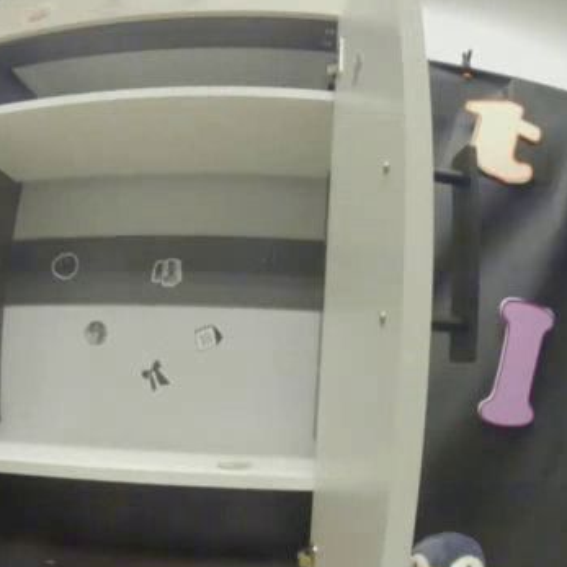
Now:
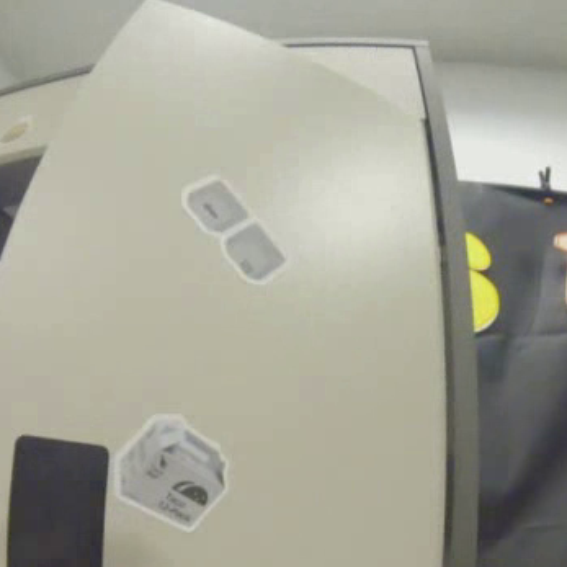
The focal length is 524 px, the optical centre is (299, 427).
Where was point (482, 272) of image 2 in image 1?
hidden
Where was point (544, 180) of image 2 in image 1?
[466, 60]
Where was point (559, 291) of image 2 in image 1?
[466, 143]
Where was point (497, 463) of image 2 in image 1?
hidden
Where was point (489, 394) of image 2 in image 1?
hidden
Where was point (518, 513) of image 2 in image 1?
hidden
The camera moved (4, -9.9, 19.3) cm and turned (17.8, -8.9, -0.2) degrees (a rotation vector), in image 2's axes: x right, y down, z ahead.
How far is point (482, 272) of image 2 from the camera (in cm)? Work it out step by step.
Match in image 1: hidden, so can't triangulate
Depth by eye ≈ 90.7 cm
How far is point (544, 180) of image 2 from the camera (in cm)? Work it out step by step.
Match in image 1: (466, 60)
Lens distortion: too large to triangulate
Depth by eye ≈ 93.9 cm
